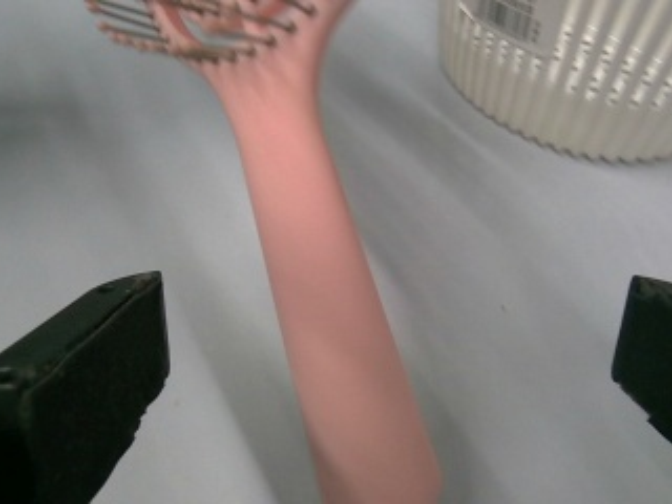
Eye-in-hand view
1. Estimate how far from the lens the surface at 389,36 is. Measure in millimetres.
267 millimetres
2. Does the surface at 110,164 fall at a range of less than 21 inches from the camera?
yes
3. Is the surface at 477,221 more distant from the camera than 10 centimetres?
yes
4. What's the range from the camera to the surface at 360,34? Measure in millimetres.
272 millimetres
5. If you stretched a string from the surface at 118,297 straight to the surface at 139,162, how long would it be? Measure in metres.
0.169 metres
